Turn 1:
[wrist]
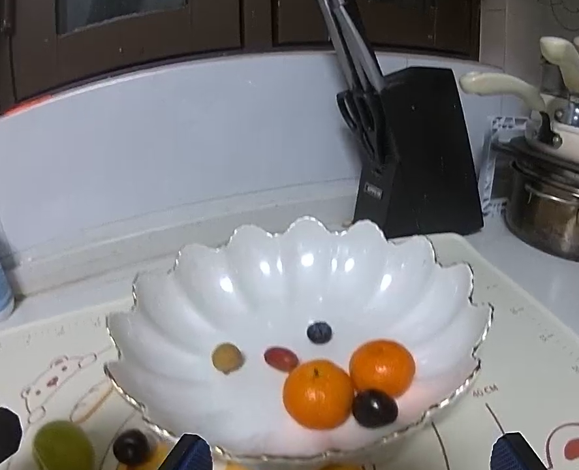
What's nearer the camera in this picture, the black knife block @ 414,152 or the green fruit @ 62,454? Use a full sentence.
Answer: Checking the black knife block @ 414,152 against the green fruit @ 62,454, the one with less depth is the green fruit.
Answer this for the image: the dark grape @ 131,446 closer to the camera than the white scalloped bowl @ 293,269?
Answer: Yes.
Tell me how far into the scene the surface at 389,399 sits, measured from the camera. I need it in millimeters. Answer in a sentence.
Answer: The distance from the camera to the surface at 389,399 comes out to 230 millimetres.
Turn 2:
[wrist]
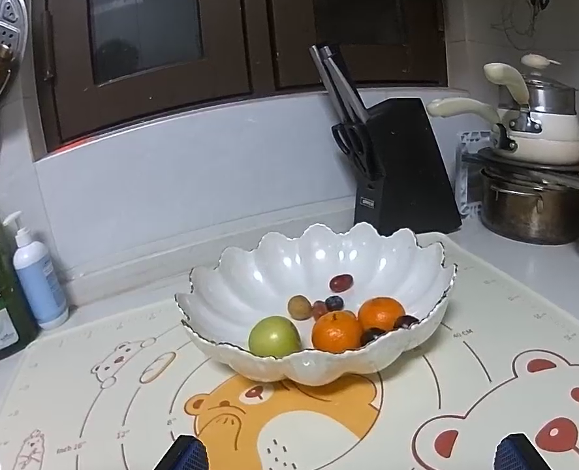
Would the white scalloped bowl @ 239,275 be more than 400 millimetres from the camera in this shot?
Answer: Yes.
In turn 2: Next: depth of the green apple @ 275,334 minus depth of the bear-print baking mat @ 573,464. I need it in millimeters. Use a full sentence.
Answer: The depth of the green apple @ 275,334 exceeds that of the bear-print baking mat @ 573,464 by 145 millimetres.
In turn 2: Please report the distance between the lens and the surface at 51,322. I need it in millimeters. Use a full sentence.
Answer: The estimated depth of the surface at 51,322 from the camera is 544 millimetres.
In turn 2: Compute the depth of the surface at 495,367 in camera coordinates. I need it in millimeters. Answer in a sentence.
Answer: The distance from the camera to the surface at 495,367 comes out to 321 millimetres.
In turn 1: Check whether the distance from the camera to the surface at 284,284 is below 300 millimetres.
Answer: No.
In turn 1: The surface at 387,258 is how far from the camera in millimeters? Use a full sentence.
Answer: From the lens, the surface at 387,258 is about 376 millimetres away.
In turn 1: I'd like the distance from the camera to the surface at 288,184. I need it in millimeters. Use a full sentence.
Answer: From where the picture was taken, the surface at 288,184 is about 568 millimetres away.
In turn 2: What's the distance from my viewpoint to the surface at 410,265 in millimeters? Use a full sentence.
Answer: Seen from the camera, the surface at 410,265 lies at a depth of 455 millimetres.
